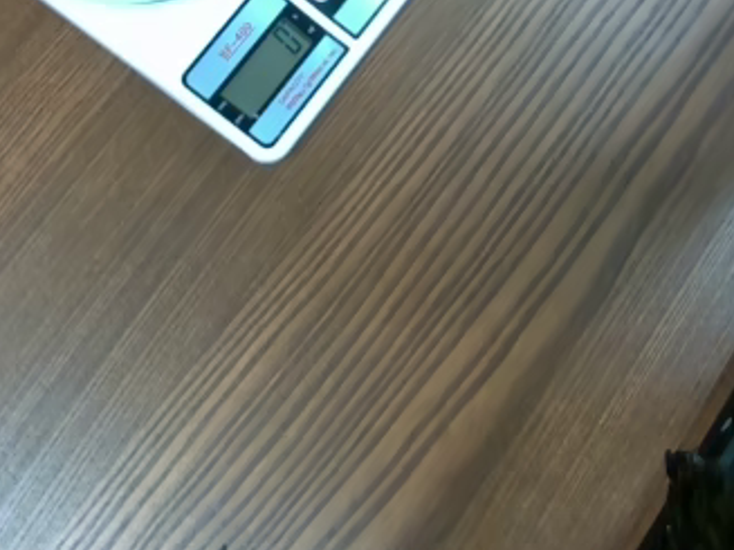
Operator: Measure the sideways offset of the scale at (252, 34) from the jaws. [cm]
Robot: 4 cm left.
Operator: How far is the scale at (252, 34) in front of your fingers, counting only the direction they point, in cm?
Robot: 29 cm.
